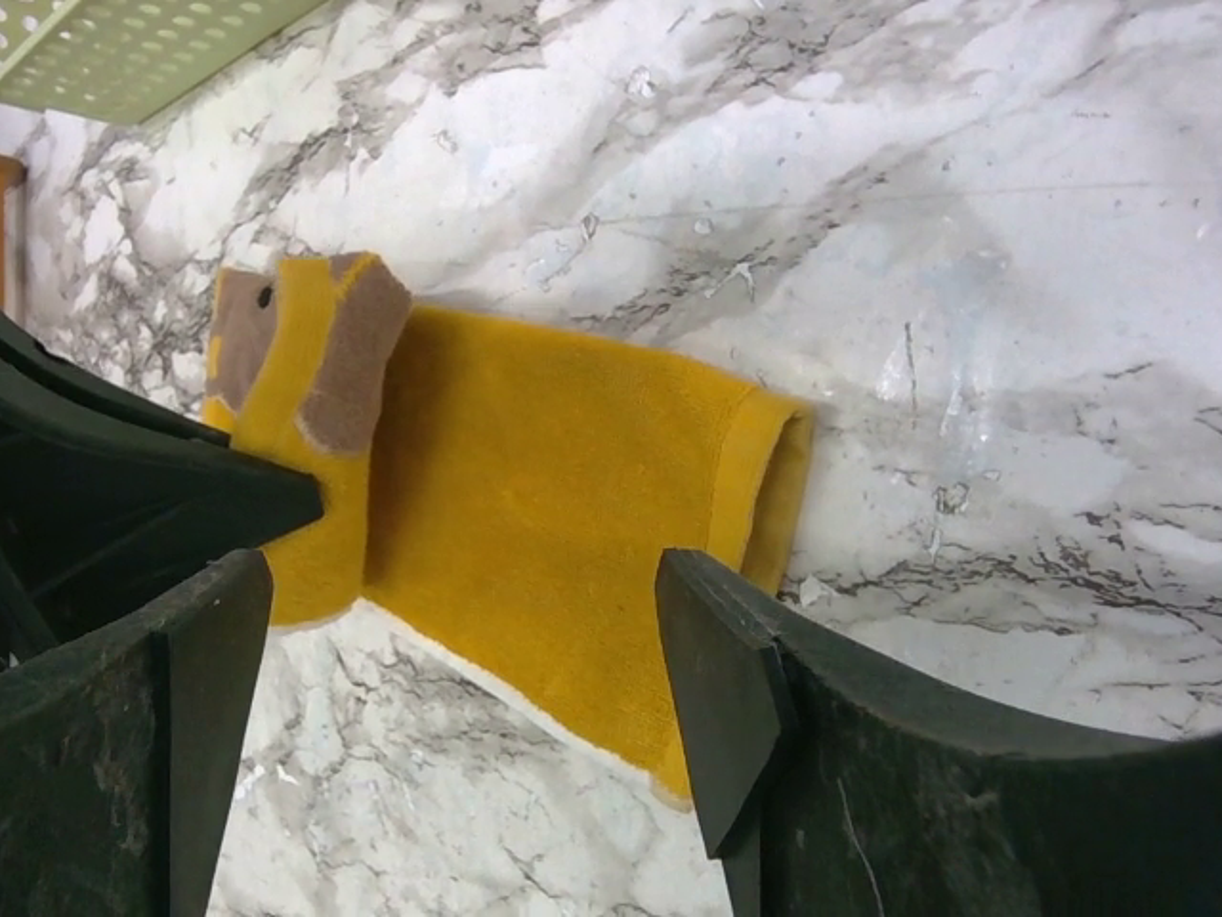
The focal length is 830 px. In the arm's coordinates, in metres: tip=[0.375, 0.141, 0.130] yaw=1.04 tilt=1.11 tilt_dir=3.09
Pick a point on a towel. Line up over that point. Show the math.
Towel: pixel (527, 453)
Where the gripper would land: (752, 542)
Offset right in the picture ≈ -0.075 m
Offset up in the picture ≈ 0.028 m
Picture right, in the arm's axes = (cos(yaw), sin(yaw)) = (cos(1.04), sin(1.04)) = (0.506, 0.862)
Picture up, in the arm's axes = (-sin(yaw), cos(yaw)) = (-0.862, 0.506)
Move = offset right × picture right + offset up × picture up = -0.075 × (0.506, 0.862) + 0.028 × (-0.862, 0.506) = (-0.062, -0.050) m
Goal = tip + move = (0.375, 0.141) + (-0.062, -0.050) = (0.313, 0.091) m
Length of the move = √((-0.062)² + (-0.050)²) = 0.080 m
Lined up to begin with (within 0.02 m)? 0.080 ≥ 0.02, so no
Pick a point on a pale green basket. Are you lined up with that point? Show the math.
Pale green basket: pixel (100, 58)
Where the gripper would land: (752, 542)
Offset right in the picture ≈ -0.293 m
Offset up in the picture ≈ 0.225 m
Picture right, in the arm's axes = (cos(yaw), sin(yaw)) = (cos(1.04), sin(1.04)) = (0.506, 0.862)
Picture up, in the arm's axes = (-sin(yaw), cos(yaw)) = (-0.862, 0.506)
Move = offset right × picture right + offset up × picture up = -0.293 × (0.506, 0.862) + 0.225 × (-0.862, 0.506) = (-0.342, -0.139) m
Goal = tip + move = (0.375, 0.141) + (-0.342, -0.139) = (0.033, 0.002) m
Length of the move = √((-0.342)² + (-0.139)²) = 0.369 m
Lined up (within 0.02 m)? 0.369 ≥ 0.02, so no
